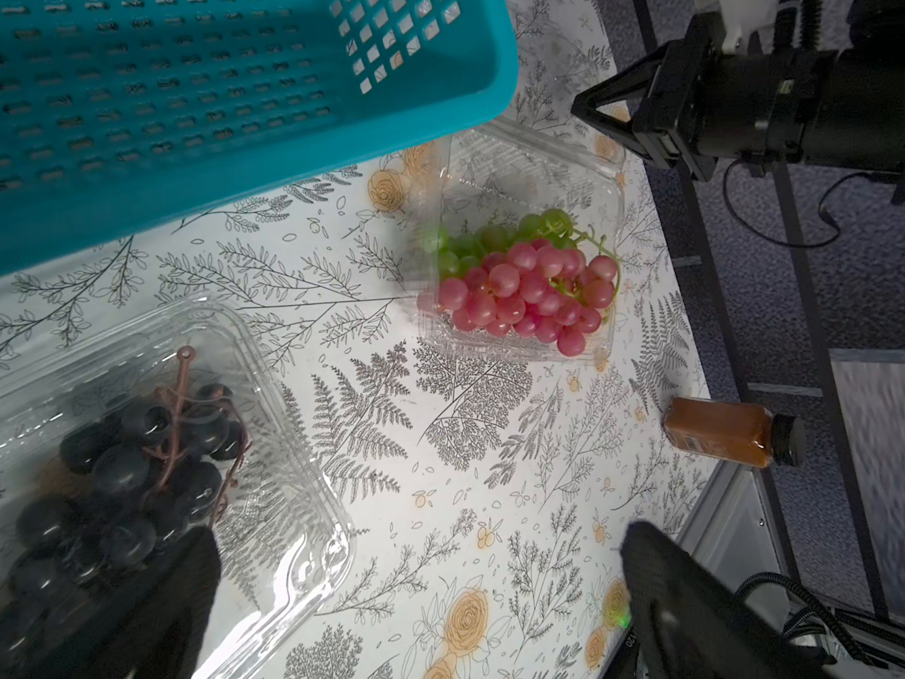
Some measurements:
When listing objects in order starting from the image's right edge, does the small bottle at (749, 435) come after or before the gripper? Answer in JSON. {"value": "before"}
If the gripper pulled the small bottle at (749, 435) sideways toward itself, which way would the small bottle at (749, 435) slide, right or left, from the camera's view? Answer in JSON. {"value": "left"}
